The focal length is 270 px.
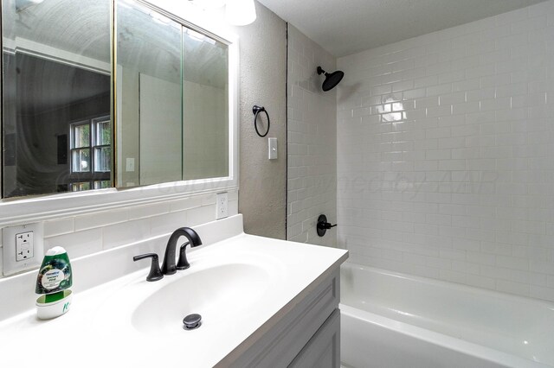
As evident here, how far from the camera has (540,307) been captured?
5.41ft

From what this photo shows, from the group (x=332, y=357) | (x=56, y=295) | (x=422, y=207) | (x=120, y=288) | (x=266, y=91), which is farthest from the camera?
(x=422, y=207)

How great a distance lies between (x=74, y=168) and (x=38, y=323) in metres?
0.42

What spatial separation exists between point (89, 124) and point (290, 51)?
1.45 meters

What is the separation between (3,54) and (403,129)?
2.30 m

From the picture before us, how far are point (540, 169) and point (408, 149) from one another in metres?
0.80

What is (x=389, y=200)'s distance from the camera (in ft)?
7.49

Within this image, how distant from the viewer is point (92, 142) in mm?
850

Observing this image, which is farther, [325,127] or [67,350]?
[325,127]

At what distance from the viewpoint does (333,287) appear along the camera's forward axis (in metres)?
1.04

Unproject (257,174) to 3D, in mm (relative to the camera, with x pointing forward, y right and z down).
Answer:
(1580, -115, -59)

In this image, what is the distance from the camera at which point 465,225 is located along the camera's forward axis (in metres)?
1.99

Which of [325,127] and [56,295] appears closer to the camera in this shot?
[56,295]

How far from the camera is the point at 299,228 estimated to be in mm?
2000

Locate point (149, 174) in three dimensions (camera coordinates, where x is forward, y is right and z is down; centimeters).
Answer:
(104, -49, -4)

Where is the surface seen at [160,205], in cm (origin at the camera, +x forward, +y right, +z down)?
(106, -46, 8)

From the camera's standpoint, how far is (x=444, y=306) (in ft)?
6.34

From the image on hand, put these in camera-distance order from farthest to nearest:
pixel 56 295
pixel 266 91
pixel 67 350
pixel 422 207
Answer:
pixel 422 207, pixel 266 91, pixel 56 295, pixel 67 350

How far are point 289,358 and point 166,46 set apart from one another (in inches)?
48.1

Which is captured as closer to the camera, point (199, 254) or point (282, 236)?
point (199, 254)

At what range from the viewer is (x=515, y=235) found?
1.82 m

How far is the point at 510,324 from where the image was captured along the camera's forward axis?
5.65 ft

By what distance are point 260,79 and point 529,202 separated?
1.93 m
